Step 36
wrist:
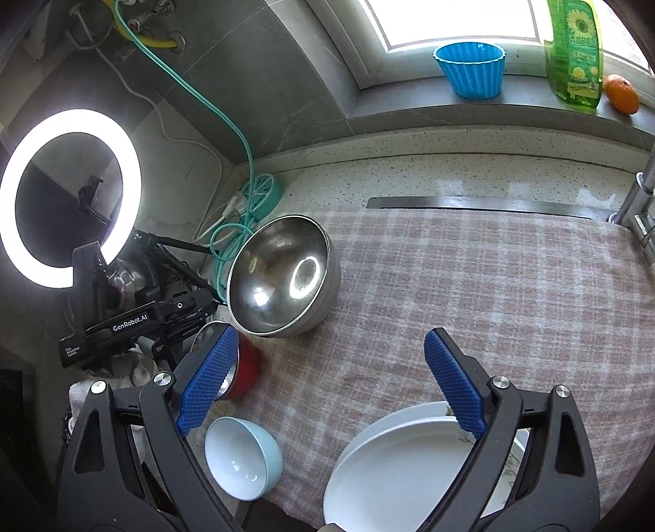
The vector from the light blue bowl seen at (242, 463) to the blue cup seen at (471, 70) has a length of 0.584 m.
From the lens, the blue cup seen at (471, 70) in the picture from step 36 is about 0.219 m away.
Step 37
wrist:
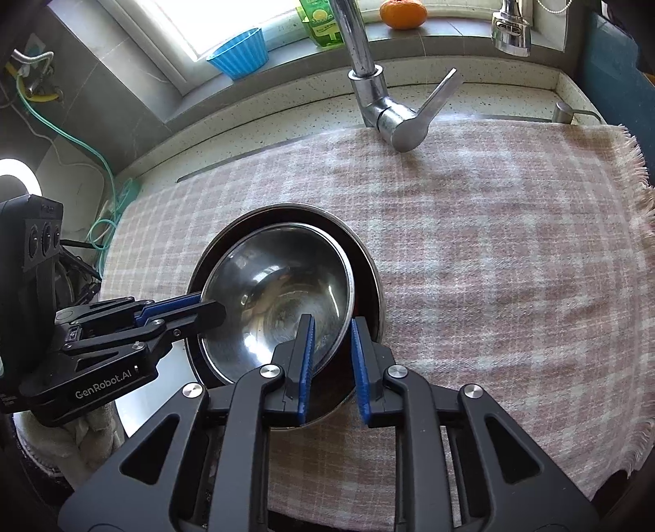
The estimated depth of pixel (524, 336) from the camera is 0.144 m.
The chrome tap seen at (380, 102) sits 0.218 m from the camera.
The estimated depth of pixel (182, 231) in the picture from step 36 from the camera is 0.509 m.
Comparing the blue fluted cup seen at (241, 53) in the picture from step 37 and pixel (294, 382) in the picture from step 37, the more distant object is the blue fluted cup seen at (241, 53) in the picture from step 37.
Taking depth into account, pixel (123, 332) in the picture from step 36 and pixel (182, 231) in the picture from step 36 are 0.422 m apart.
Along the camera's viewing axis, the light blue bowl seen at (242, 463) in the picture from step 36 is 0.226 m out.
